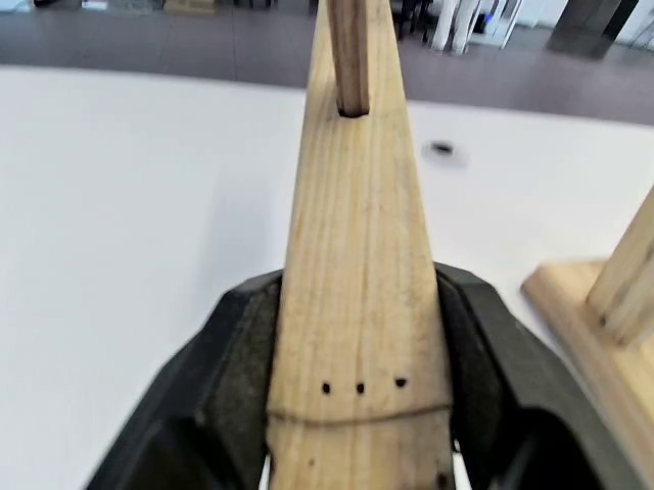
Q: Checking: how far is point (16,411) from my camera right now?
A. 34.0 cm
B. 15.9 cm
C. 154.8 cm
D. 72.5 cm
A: B.
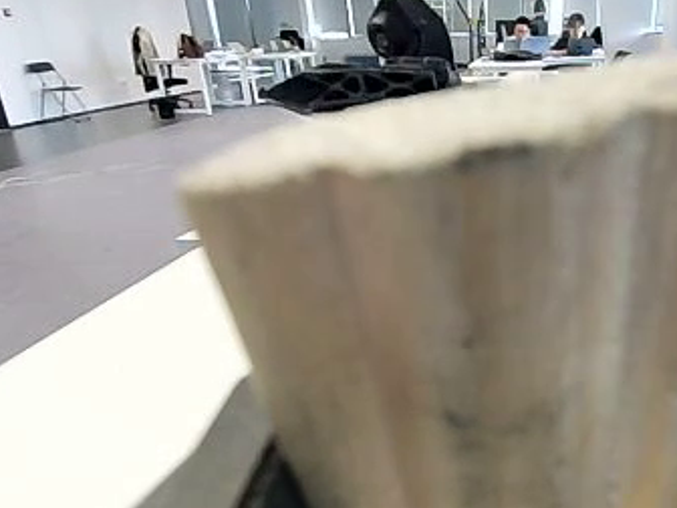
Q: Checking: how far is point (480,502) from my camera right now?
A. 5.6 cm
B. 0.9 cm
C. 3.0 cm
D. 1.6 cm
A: A.
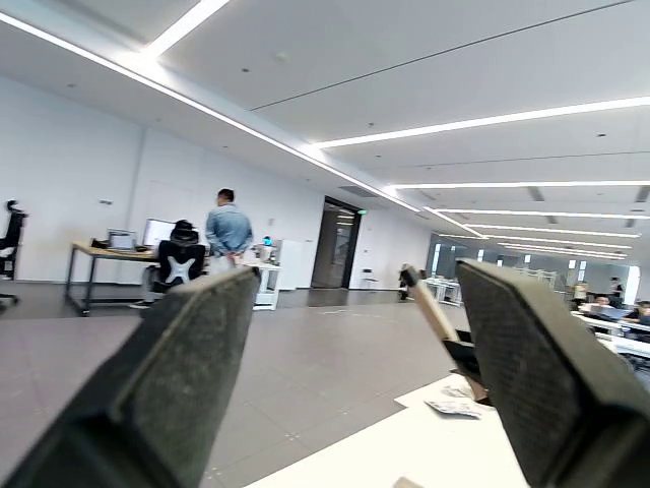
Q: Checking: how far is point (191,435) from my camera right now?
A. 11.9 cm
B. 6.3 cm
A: B.
